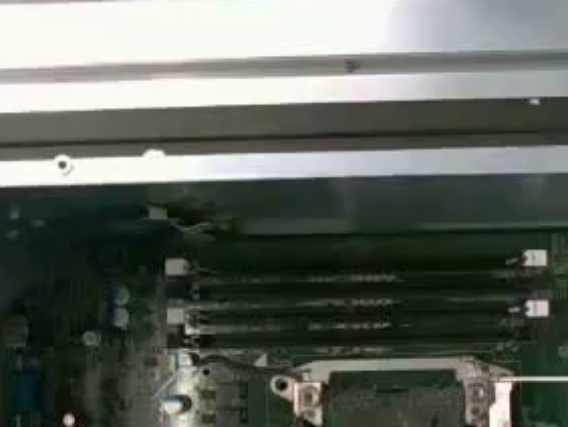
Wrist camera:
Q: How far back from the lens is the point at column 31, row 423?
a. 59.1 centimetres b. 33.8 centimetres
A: b. 33.8 centimetres
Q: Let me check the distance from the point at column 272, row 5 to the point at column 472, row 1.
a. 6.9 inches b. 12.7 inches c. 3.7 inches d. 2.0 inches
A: c. 3.7 inches
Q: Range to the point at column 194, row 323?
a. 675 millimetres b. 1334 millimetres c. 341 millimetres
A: c. 341 millimetres
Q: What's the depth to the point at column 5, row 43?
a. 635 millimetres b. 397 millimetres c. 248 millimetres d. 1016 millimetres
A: b. 397 millimetres
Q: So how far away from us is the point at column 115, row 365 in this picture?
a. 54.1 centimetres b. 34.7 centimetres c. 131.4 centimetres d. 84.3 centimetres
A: b. 34.7 centimetres
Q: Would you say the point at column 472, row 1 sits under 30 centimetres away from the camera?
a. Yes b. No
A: b. No
